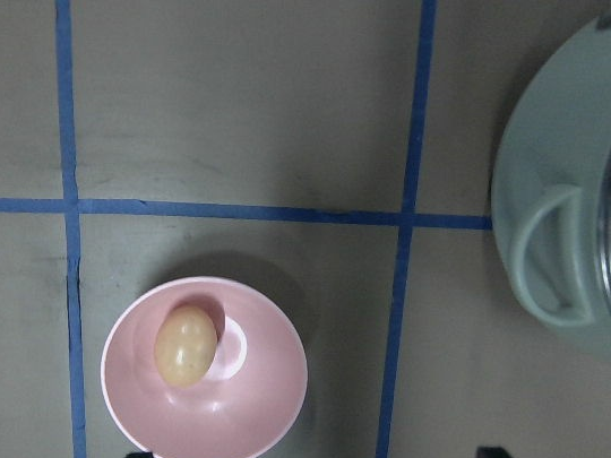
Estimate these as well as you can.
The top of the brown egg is 1.6 in above the table.
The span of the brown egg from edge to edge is 1.6 in.
